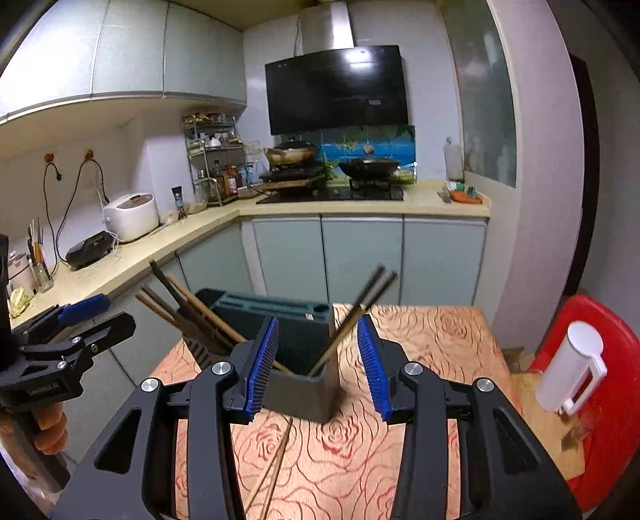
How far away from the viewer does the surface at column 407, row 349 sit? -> Roughly 0.41 m.
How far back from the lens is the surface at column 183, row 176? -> Roughly 1.25 m.
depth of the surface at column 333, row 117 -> Roughly 1.26 m.
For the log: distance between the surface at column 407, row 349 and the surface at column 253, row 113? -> Roughly 1.74 m.
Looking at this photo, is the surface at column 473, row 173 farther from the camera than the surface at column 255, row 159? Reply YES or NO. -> NO.
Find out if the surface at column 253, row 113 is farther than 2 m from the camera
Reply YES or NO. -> NO.
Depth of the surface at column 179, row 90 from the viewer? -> Roughly 0.88 m.
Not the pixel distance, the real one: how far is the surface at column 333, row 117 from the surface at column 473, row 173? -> Roughly 0.85 m.
